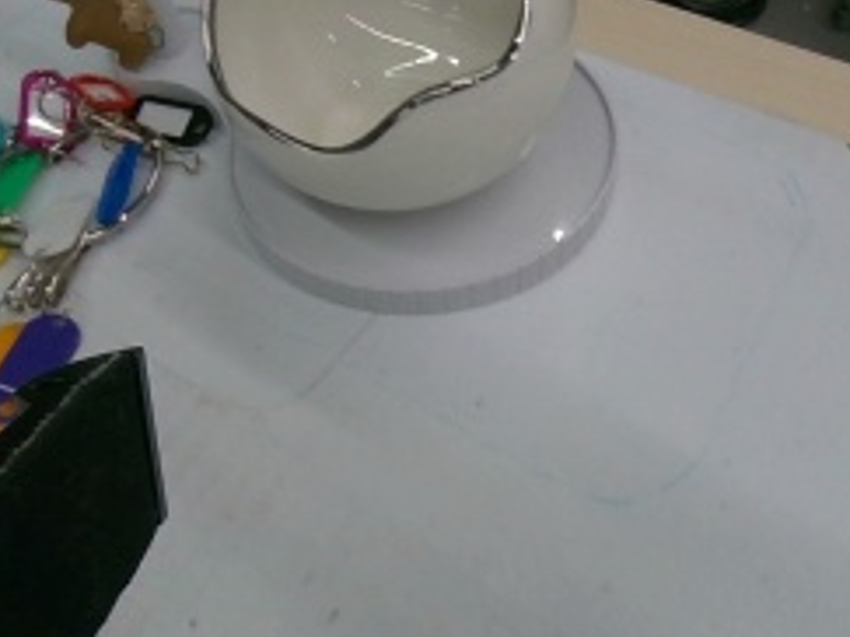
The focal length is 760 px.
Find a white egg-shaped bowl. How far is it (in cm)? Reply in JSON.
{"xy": [390, 29], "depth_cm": 32.1}
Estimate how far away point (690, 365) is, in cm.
27.7
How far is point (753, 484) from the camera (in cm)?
25.3
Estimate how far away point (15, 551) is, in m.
0.064
